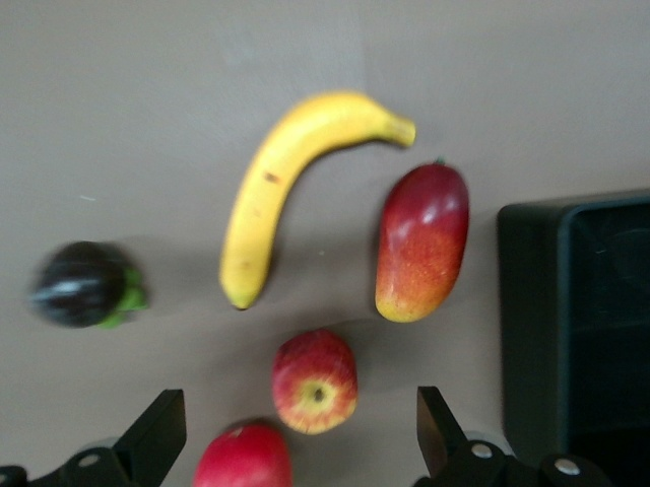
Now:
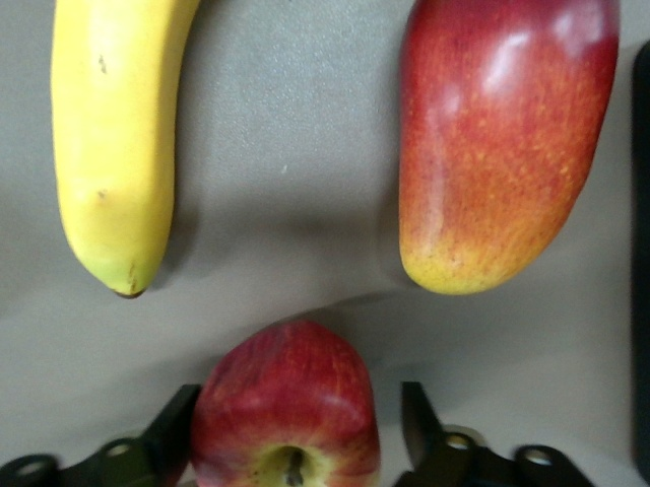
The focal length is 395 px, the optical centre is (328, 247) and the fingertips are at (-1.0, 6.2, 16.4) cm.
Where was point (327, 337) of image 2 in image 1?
[336, 338]
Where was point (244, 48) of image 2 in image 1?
[310, 196]
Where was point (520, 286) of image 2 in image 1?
[430, 321]
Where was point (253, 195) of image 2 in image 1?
[305, 264]
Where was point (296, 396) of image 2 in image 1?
[323, 360]
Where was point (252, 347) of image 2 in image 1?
[300, 340]
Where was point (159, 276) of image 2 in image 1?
[255, 300]
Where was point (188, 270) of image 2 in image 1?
[268, 298]
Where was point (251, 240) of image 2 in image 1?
[301, 288]
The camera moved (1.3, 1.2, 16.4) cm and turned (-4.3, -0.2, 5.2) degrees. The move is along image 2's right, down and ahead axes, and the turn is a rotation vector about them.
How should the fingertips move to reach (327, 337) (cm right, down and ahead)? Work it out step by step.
Match in image 1: (336, 338)
Lens distortion: small
With the camera's turn undone = (336, 338) rotated by (4.3, 0.2, -5.2) degrees = (344, 306)
Parallax in y = 306 - 337 = -31 px
Pixels from centre = 306 - 247 = 59 px
Depth = (focal length * move down - pixels from centre * move ahead) / parallax = (395 * 1.2 - 59 * 16.4) / (-31) = (474 - 967.6) / (-31) = -493.6 / (-31) = 15.9 cm
Right of the camera = (x - centre x) * depth / focal length = (327 - 328) * 15.9 / 395 = 0.0 cm
Down from the camera = (y - centre y) * depth / focal length = (337 - 247) * 15.9 / 395 = 3.6 cm
From the fingertips = (right, down, depth) - fingertips = (0.0, 3.6, 15.9) - (-1.0, 6.2, 16.4) = (1.0, -2.6, -0.5) cm
Between the fingers? no
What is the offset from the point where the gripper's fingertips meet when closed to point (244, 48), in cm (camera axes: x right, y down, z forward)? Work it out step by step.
Match in image 1: (310, 196)
Lens distortion: small
With the camera's turn undone = (310, 196) rotated by (4.3, 0.2, -5.2) degrees = (305, 167)
Parallax in y = 167 - 48 = 119 px
Pixels from centre = 167 - 247 = -80 px
Depth = (focal length * move down - pixels from centre * move ahead) / parallax = (395 * 1.2 - (-80) * 16.4) / 119 = (474 - (-1312)) / 119 = 1786 / 119 = 15.0 cm
Right of the camera = (x - centre x) * depth / focal length = (244 - 328) * 15.0 / 395 = -3.2 cm
Down from the camera = (y - centre y) * depth / focal length = (48 - 247) * 15.0 / 395 = -7.6 cm
From the fingertips = (right, down, depth) - fingertips = (-3.2, -7.6, 15.0) - (-1.0, 6.2, 16.4) = (-2.2, -13.8, -1.4) cm
Between the fingers? no
